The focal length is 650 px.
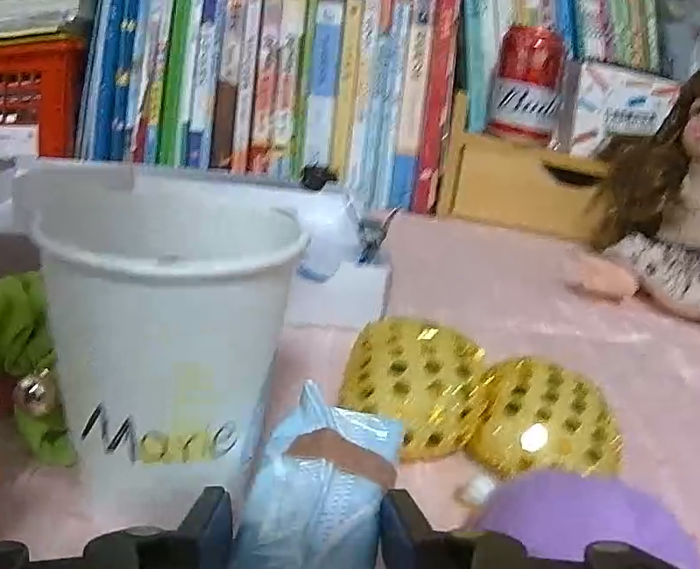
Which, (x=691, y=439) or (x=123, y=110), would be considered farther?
(x=123, y=110)

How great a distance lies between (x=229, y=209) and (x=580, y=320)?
0.950ft

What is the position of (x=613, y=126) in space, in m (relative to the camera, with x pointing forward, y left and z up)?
(0.606, -0.264, 0.161)

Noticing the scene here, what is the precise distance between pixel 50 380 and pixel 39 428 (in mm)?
15

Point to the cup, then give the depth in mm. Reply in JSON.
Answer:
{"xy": [165, 350], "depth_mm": 148}

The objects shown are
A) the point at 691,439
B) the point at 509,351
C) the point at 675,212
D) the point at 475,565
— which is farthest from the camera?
the point at 675,212

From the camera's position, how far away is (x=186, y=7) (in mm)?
598

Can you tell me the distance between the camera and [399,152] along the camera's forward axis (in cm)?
65.9

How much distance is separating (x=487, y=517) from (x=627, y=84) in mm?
549

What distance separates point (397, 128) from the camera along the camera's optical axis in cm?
65.2

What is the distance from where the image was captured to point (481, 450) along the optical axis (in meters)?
0.231

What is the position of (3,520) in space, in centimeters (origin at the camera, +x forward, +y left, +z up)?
(16.9, 10.5, -7.0)

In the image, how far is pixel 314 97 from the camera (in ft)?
2.131

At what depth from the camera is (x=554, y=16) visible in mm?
633

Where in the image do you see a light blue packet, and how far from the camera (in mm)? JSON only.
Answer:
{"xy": [317, 515], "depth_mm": 130}

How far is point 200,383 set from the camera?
0.155 metres

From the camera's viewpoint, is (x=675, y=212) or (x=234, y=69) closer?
(x=675, y=212)

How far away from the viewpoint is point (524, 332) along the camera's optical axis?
379 millimetres

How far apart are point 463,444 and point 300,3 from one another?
1.683ft
